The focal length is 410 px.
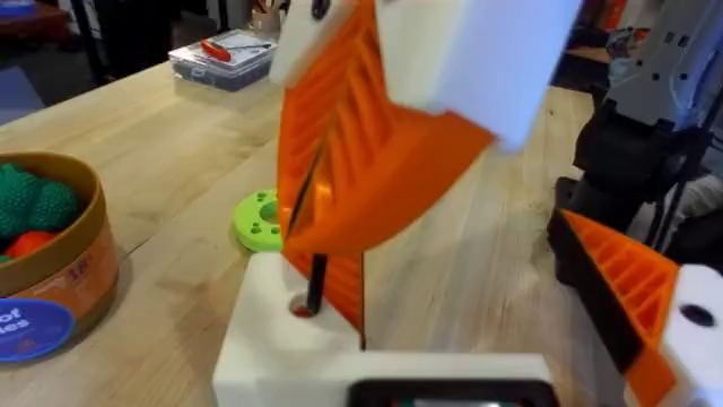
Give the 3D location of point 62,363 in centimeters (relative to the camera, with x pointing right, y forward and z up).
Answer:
(-21.0, 29.2, -11.1)

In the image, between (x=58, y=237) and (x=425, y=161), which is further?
(x=58, y=237)

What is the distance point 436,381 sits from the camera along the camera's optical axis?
9.7cm

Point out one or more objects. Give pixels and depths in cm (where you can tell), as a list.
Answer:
- round brown-orange bucket [68, 266]: 26.6 cm
- thin dark screw [314, 280]
- white angular plastic holder [284, 351]: 11.0 cm

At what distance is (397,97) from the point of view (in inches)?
3.93

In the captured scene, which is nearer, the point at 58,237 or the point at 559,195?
the point at 58,237

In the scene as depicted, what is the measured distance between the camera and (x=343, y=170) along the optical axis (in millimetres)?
126

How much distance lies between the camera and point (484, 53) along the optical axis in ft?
0.31

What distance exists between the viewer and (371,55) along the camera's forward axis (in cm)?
12.4

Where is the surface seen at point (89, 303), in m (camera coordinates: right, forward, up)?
(-0.195, 0.299, -0.070)

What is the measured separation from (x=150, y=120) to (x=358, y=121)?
0.55 m

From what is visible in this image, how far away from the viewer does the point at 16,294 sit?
0.807 ft

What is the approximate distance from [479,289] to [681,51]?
0.820 feet

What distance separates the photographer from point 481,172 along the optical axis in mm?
559

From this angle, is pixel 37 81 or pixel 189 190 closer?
pixel 189 190

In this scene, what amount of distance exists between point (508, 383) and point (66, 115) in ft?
2.20

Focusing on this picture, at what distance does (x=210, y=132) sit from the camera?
574mm

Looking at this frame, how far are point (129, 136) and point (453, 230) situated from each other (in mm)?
435
